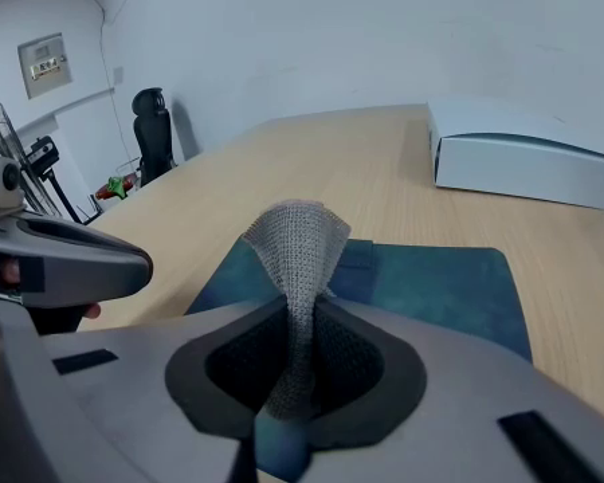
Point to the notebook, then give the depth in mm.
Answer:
(434, 283), 113 mm

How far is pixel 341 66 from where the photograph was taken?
0.635m

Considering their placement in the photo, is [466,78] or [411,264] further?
[466,78]

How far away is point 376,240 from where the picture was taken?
178 millimetres

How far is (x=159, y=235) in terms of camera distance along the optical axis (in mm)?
264

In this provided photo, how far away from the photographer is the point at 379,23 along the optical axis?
462 mm

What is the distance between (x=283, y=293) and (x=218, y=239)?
6.01 inches

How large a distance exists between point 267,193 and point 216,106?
46.88 inches

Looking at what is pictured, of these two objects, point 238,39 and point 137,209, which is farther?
point 238,39

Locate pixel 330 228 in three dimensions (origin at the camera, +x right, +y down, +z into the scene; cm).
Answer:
(1.6, -0.7, 11.5)

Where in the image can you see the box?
(521, 169)

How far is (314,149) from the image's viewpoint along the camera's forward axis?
0.395 metres

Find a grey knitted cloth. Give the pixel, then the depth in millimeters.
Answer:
[297,243], 109 millimeters

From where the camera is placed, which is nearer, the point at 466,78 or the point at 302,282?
the point at 302,282

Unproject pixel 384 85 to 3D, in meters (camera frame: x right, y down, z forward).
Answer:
(0.337, -0.604, 0.621)

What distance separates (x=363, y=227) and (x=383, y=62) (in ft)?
2.632

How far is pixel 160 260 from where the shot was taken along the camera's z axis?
220 millimetres

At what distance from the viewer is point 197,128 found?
1243mm

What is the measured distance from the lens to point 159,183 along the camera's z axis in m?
0.463

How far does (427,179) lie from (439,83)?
26.76 inches
